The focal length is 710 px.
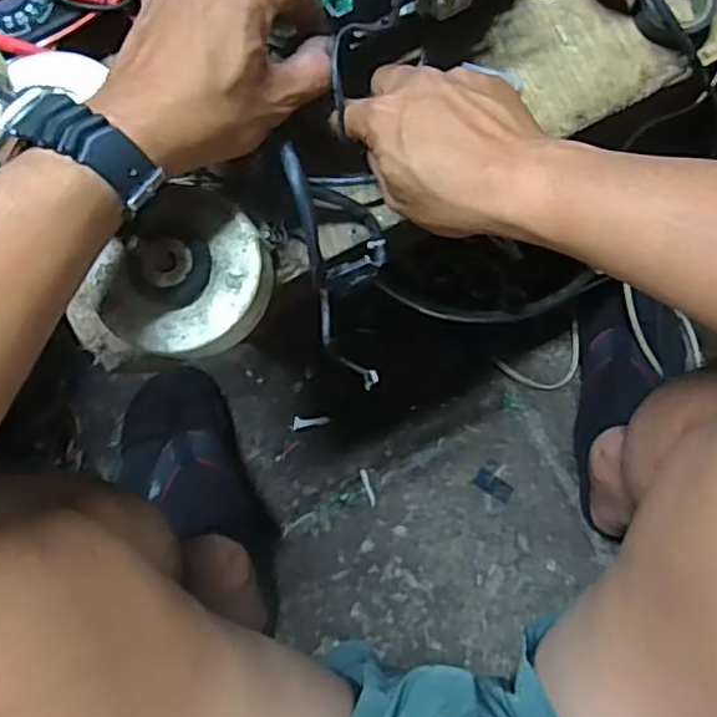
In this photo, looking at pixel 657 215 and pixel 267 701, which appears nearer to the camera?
pixel 657 215

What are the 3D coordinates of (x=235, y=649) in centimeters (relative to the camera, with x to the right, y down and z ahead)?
(-6.3, 15.3, 42.0)

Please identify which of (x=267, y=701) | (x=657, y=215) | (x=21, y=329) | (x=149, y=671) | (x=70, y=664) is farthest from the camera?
(x=267, y=701)

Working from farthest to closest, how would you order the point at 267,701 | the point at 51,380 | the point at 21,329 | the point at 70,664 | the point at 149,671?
the point at 51,380
the point at 267,701
the point at 149,671
the point at 70,664
the point at 21,329

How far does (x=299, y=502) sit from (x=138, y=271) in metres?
0.433

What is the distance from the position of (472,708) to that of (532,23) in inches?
17.30

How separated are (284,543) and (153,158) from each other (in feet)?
1.707

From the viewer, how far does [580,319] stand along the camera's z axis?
723 millimetres

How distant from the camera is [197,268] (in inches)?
14.90

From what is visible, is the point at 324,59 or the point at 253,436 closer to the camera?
the point at 324,59

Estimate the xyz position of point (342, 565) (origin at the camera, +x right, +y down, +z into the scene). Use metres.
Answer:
(-0.012, 0.201, 0.751)

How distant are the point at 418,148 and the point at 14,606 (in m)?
0.250

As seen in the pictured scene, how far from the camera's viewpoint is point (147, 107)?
30.9cm

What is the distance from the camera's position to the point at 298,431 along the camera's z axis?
0.760m

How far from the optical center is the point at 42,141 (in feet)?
0.968

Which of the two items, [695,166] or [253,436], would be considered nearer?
[695,166]

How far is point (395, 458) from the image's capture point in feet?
2.470

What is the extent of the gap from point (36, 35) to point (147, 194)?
18.9 cm

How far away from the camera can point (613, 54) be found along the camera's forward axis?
1.375 ft

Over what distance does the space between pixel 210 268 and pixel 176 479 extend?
0.369 m

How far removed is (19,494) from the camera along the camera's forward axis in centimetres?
34.1

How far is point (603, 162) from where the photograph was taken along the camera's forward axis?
0.282 metres

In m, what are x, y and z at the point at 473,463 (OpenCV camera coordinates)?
(0.121, 0.105, 0.745)
